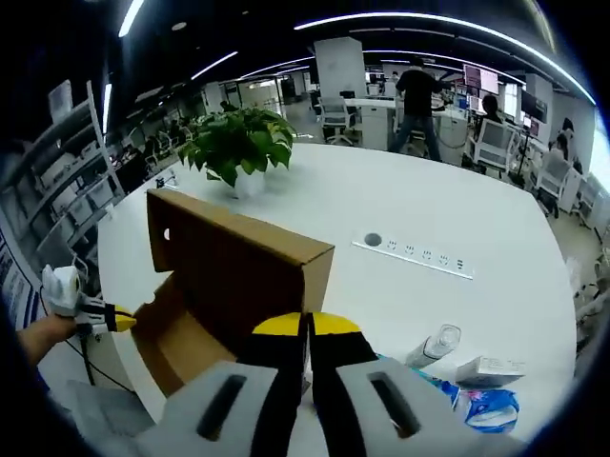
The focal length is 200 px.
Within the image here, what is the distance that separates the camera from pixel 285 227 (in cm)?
51.4

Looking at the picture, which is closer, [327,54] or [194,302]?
[194,302]

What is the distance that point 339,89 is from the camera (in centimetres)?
441.5

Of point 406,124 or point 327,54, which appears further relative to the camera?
point 327,54

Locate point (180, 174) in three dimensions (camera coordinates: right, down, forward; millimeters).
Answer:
(-806, -324, 1085)

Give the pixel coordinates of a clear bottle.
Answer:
(429,345)

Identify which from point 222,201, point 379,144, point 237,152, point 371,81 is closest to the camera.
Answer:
point 237,152

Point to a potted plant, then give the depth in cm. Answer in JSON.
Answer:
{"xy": [238, 144], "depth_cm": 51.9}

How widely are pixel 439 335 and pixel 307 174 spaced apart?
67.6 centimetres

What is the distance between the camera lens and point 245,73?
15.611 ft

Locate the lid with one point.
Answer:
(238, 257)

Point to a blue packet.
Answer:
[486,409]

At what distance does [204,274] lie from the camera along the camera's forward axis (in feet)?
0.786

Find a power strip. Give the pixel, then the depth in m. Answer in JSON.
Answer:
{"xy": [415, 256], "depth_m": 0.377}

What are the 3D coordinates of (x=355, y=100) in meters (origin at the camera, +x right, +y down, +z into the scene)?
(0.842, -2.089, 2.826)

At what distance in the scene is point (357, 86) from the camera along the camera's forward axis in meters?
4.249

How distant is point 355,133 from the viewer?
9.997 feet

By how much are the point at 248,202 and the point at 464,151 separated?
2799 mm

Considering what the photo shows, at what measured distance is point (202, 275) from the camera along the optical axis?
0.245 metres

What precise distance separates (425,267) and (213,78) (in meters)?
7.096

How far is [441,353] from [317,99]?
352.3 centimetres

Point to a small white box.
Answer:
(491,369)

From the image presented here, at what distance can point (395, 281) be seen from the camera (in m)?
0.342
